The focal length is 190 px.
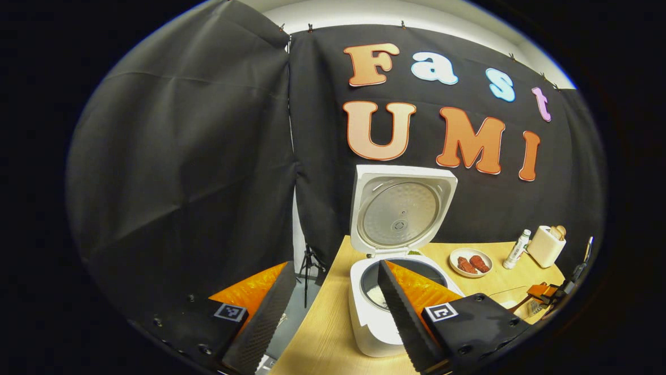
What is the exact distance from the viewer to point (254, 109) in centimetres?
60.9

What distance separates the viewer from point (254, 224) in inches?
26.91

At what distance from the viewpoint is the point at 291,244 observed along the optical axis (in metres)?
1.057

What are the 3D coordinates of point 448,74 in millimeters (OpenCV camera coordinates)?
(550, -623, 571)

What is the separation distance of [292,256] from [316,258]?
180mm

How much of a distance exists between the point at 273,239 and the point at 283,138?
573 mm

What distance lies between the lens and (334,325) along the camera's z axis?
0.326 meters

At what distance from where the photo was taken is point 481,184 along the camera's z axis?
0.659m

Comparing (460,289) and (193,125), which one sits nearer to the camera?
(193,125)

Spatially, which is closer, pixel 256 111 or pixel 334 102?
pixel 256 111

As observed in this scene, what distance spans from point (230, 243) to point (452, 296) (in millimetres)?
645

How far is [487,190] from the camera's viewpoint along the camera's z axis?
65.3 cm

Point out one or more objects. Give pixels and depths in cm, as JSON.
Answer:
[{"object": "white rice cooker", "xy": [369, 325], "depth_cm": 21.8}]

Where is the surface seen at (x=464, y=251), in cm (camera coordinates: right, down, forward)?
(56.6, 31.1, 58.3)

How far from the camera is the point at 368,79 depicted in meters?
0.722

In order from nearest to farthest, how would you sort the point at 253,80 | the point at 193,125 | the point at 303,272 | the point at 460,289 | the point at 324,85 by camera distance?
the point at 193,125 → the point at 460,289 → the point at 253,80 → the point at 324,85 → the point at 303,272

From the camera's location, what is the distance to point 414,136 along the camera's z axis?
2.387 feet

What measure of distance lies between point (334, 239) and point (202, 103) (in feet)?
3.509
